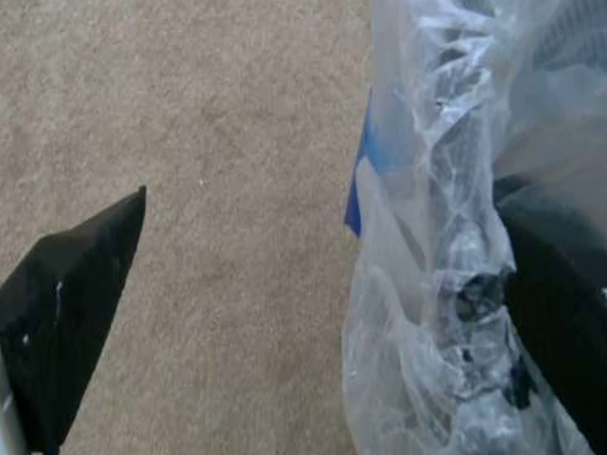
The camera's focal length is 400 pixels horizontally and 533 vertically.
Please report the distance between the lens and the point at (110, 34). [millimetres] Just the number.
358
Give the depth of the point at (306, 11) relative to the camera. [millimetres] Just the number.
363
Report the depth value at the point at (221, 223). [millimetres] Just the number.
335
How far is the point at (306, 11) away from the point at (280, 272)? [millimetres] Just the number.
182
